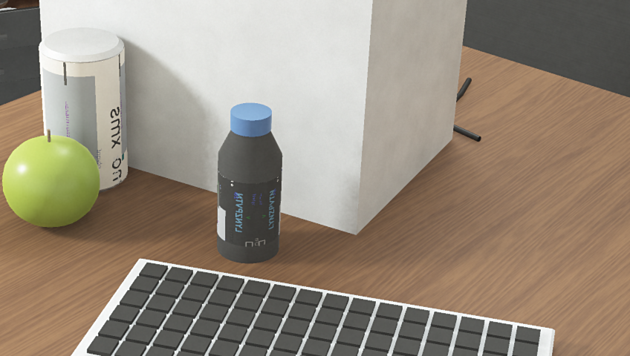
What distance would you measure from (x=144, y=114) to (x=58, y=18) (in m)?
0.11

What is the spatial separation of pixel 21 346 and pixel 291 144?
26.5 cm

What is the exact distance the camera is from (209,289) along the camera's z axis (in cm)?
87.8

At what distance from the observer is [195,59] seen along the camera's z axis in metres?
0.99

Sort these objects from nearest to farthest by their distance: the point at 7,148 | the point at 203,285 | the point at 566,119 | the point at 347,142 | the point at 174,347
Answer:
the point at 174,347, the point at 203,285, the point at 347,142, the point at 7,148, the point at 566,119

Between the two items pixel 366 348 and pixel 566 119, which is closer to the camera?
pixel 366 348

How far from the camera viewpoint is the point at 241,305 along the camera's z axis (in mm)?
862

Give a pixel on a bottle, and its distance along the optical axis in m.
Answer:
(249, 187), 0.910 m

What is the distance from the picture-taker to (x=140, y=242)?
962 mm

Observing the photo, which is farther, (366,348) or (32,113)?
(32,113)

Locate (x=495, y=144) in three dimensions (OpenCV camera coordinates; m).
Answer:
(0.164, -0.031, 1.139)

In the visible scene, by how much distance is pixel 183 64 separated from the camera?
997 millimetres

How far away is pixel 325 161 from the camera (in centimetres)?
97.1

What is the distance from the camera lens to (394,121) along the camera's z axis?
1.00m

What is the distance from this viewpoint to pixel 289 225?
39.15 inches

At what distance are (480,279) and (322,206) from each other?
0.14 meters

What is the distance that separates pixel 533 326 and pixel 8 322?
1.178 ft

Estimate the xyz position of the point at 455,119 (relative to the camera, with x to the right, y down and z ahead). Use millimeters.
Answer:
(132, -55, 1182)
